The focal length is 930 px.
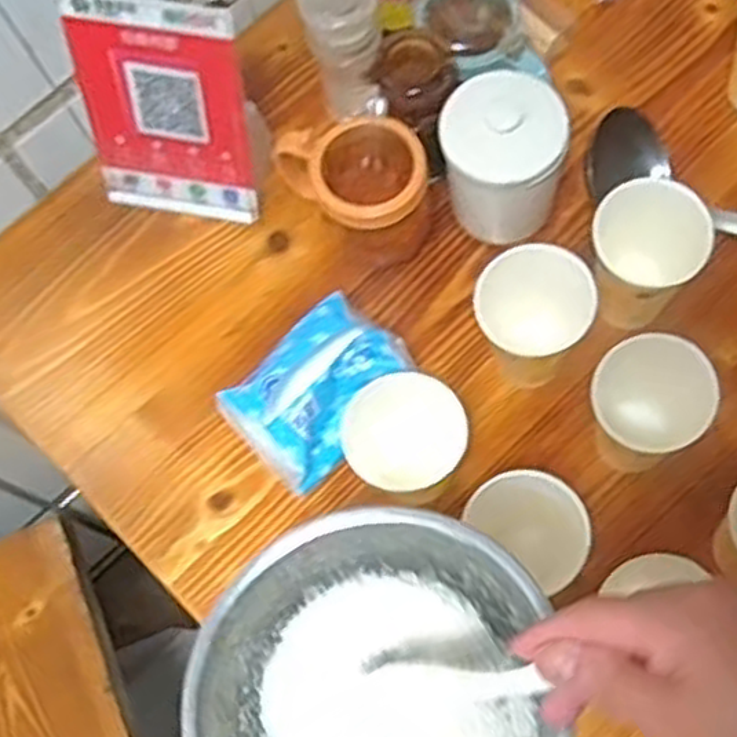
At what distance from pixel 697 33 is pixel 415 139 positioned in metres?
0.285

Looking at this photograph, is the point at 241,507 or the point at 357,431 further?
the point at 241,507

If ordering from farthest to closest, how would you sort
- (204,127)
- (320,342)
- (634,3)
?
1. (634,3)
2. (204,127)
3. (320,342)

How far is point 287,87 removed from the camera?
31.89 inches

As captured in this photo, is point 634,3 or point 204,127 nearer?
point 204,127

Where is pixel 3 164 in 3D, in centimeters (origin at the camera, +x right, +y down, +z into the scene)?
(-27.6, -15.2, 74.9)

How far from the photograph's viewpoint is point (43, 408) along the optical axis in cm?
73.2

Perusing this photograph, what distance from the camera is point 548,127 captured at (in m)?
0.649

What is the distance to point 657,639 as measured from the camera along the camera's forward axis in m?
0.335

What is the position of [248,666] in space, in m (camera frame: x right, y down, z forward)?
(-0.061, 0.153, 0.469)

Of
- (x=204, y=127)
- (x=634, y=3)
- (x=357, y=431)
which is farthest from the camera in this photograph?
(x=634, y=3)

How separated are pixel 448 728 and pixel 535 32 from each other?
556 millimetres

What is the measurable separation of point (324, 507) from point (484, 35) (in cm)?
38.7

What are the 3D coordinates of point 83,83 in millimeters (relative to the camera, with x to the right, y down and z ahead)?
(-206, -205, 719)

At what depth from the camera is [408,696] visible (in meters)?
0.466

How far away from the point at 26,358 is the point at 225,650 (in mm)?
383

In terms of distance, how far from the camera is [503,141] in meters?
0.651

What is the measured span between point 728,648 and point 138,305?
1.846 ft

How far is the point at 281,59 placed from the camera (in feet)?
2.681

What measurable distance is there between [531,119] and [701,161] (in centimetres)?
18.3

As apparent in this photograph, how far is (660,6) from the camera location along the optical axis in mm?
791

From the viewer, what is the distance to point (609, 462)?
0.671 meters

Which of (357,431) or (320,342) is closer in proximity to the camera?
(357,431)
